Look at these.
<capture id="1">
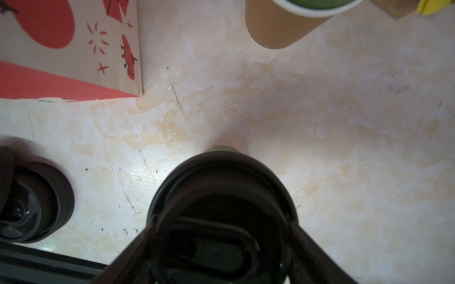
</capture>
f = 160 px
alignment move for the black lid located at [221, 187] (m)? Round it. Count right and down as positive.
[+0.00, -0.03]

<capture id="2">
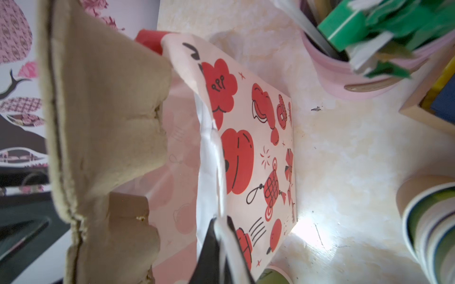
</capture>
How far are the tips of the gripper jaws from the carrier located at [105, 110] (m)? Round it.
0.08

